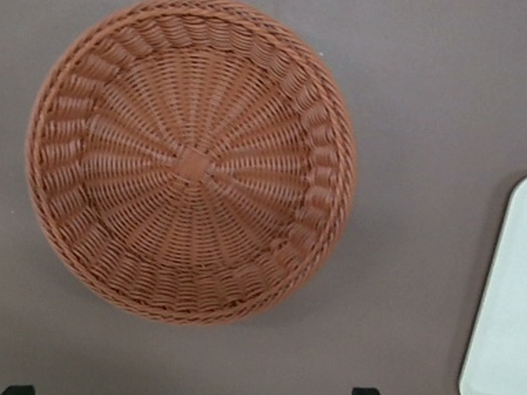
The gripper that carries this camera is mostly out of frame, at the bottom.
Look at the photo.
**Which ways, and how much each, should the gripper shift so its fingertips land on the whole basket located at (193,161) in cm? A rough figure will do. Count left and up and forward as positive.**
[+3, +5, +36]

